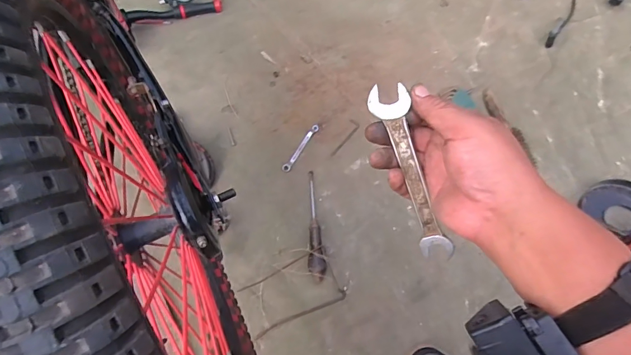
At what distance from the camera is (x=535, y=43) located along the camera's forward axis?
103.7cm

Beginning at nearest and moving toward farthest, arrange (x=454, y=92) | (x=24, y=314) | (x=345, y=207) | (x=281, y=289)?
(x=24, y=314) < (x=281, y=289) < (x=345, y=207) < (x=454, y=92)

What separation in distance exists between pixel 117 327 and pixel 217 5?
1072 millimetres

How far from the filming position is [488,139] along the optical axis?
0.276 metres

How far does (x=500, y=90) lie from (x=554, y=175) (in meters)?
0.238

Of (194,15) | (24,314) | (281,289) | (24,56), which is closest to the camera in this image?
(24,314)

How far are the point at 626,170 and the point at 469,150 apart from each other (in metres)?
0.797

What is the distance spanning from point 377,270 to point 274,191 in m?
0.268

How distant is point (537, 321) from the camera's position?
0.247 meters

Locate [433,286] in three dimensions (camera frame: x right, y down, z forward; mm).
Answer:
(220, 203, 754)

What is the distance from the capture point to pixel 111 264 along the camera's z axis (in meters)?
0.162

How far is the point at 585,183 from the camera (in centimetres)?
85.1

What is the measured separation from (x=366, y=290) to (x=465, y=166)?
53.4 centimetres

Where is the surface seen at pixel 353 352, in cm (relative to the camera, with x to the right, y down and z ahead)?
(6.7, 31.0, 71.5)

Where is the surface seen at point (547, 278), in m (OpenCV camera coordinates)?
(0.149, 0.064, 0.259)

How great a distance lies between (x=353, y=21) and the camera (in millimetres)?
1097

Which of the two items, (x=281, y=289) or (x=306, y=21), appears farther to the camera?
(x=306, y=21)

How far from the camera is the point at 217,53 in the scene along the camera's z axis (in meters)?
1.051

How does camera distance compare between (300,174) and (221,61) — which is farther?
(221,61)

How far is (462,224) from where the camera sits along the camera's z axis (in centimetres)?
29.5

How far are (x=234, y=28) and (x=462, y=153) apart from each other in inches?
36.57

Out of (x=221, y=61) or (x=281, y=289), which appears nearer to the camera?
(x=281, y=289)

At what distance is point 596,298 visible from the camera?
242mm
